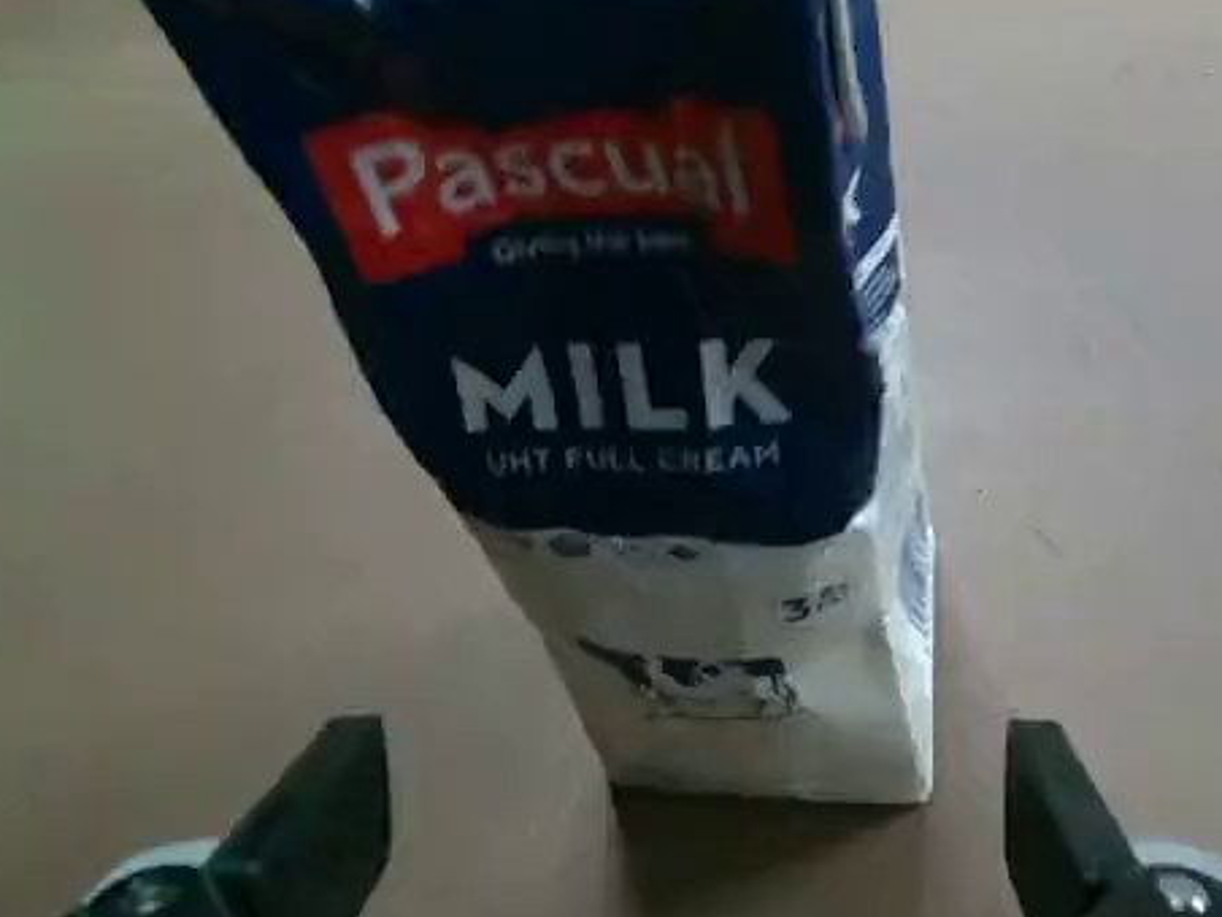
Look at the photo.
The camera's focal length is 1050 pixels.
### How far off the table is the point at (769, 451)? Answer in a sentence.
Measured up from the table, the point at (769, 451) is at 12.4 centimetres.

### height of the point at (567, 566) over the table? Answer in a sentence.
Measured up from the table, the point at (567, 566) is at 10.0 centimetres.

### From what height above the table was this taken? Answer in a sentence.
The lens's height over the table is 23.2 centimetres.

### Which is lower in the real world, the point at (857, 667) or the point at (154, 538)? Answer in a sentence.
The one that's lower is the point at (154, 538).

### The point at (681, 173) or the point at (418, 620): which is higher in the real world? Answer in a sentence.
Of the point at (681, 173) and the point at (418, 620), the point at (681, 173) is higher.

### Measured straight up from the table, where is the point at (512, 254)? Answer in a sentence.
Relative to the table, the height of the point at (512, 254) is 15.7 centimetres.

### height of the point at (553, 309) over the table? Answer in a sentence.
Measured up from the table, the point at (553, 309) is at 14.8 centimetres.

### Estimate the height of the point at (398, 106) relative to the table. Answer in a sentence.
The point at (398, 106) is 17.7 centimetres above the table.

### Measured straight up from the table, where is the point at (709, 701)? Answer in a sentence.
Relative to the table, the height of the point at (709, 701) is 5.8 centimetres.

